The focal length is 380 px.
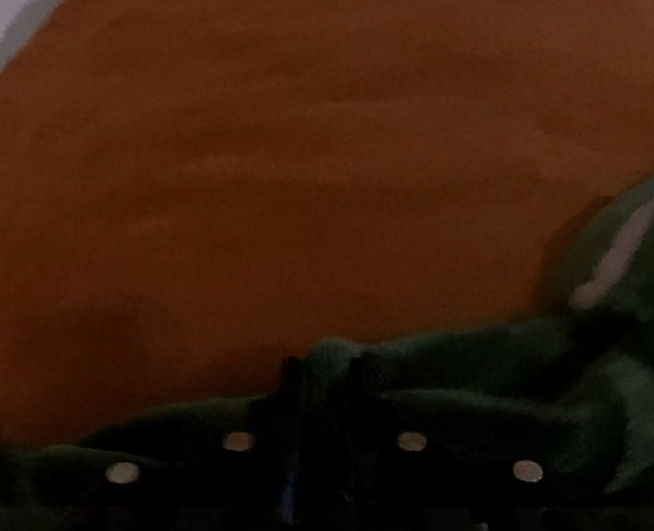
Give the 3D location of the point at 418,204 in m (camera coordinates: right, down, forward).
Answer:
(0.042, -0.028, 0.168)

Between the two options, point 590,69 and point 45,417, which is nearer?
point 45,417

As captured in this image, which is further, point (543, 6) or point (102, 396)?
point (543, 6)

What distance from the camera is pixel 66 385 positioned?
0.450 feet

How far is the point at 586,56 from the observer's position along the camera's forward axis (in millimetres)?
221

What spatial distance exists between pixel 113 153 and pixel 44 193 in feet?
0.18

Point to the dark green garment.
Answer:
[480,363]

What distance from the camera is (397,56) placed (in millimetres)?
215

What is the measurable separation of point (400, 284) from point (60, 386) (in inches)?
6.32

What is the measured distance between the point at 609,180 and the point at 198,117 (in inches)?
9.54

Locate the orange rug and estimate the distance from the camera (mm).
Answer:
[264,129], 194 mm

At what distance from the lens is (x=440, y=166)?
17.7cm

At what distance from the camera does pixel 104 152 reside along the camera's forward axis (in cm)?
19.6

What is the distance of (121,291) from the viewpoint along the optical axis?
0.513ft

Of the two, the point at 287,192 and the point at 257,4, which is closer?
the point at 287,192

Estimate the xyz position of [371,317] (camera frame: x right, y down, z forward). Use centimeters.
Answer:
(1.7, 2.0, 14.6)

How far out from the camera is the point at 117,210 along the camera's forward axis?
176 mm

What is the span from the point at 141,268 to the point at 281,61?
0.15m

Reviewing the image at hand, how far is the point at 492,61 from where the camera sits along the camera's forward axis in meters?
0.21
